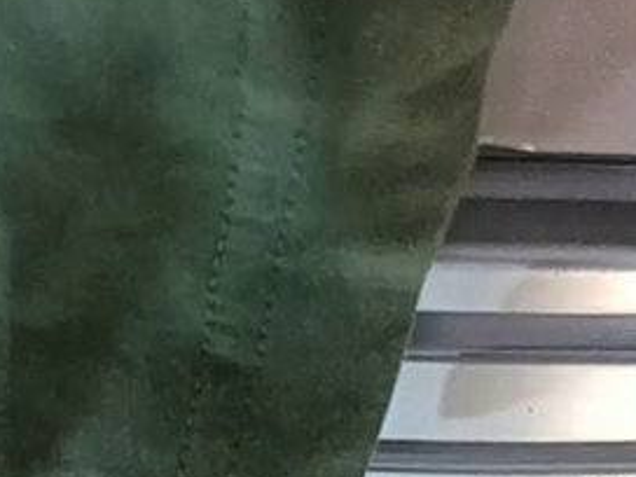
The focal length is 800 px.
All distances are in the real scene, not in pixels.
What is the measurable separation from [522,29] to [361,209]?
0.076 feet

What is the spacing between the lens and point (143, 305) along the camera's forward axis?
0.293 ft

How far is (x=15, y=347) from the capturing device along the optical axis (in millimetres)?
94

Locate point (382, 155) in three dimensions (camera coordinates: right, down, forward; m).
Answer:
(0.006, -0.008, 0.075)

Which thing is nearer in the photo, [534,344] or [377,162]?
[377,162]

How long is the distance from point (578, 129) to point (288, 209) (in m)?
0.030

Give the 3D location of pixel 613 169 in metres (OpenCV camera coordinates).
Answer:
(0.031, -0.007, 0.080)

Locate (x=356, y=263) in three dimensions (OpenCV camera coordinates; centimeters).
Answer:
(0.4, 0.3, 8.2)

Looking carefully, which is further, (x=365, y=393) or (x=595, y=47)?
(x=365, y=393)

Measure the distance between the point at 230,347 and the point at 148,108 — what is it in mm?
30

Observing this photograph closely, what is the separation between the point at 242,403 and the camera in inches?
3.67

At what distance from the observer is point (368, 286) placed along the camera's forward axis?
8.4 cm

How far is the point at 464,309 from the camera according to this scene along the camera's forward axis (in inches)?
3.78

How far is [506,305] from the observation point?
9.5 cm

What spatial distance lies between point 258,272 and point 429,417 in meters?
0.042

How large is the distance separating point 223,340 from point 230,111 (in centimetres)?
2.9

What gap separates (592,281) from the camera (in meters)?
0.091

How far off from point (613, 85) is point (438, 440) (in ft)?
0.206

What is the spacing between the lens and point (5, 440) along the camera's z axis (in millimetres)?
98

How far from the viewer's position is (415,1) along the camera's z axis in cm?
6.4
